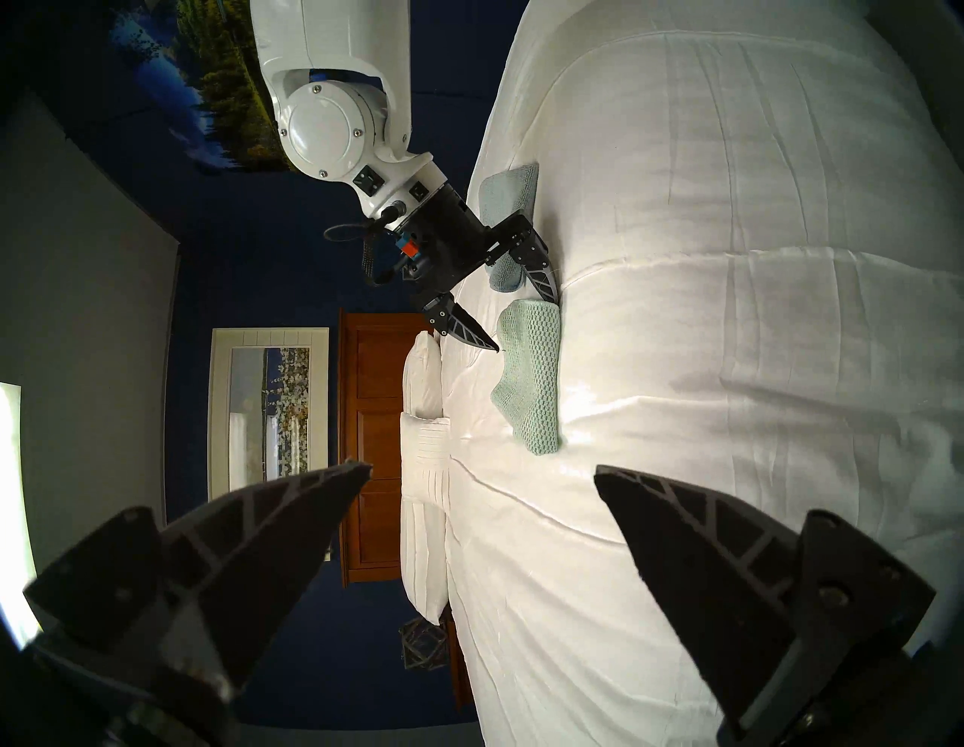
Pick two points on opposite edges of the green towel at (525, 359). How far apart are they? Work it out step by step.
True span ≈ 15.5 cm
Edge pixels: (524, 444), (526, 299)
Span in the image = sqrt((526 - 524)^2 + (444 - 299)^2) = 145 px
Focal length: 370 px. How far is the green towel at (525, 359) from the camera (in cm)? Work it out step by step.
Depth = focal length * true span / span in the image = 370 * 15.5 / 145 = 39.6 cm
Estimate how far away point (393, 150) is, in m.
0.288
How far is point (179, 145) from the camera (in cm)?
133.3
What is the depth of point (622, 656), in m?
0.246
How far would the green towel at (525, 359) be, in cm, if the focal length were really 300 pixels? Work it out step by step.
Depth = focal length * true span / span in the image = 300 * 15.5 / 145 = 32.1 cm
